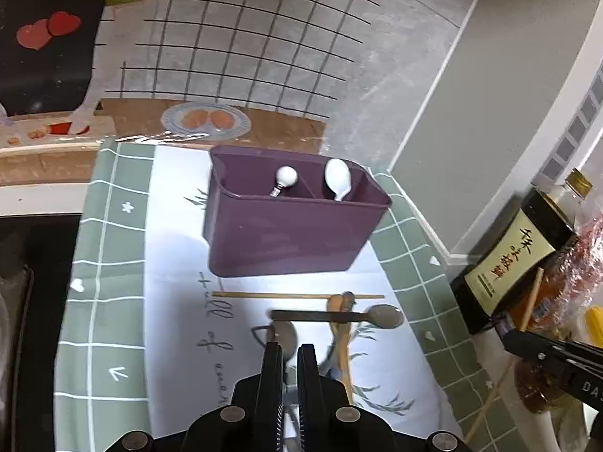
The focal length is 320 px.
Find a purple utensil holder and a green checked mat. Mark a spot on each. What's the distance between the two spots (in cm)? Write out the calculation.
Purple utensil holder: at (286, 234), depth ≈ 30.5 cm
Green checked mat: at (106, 280), depth ≈ 27.1 cm
Difference in the image plane ≈ 18.1 cm
Depth difference = 30.5 - 27.1 = 3.4 cm
Distance = √(difference in the image plane² + depth difference²) = √(18.1² + 3.4²) = 18.4 cm
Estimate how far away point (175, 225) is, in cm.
34.8
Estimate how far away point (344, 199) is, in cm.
37.1
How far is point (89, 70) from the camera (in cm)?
25.8
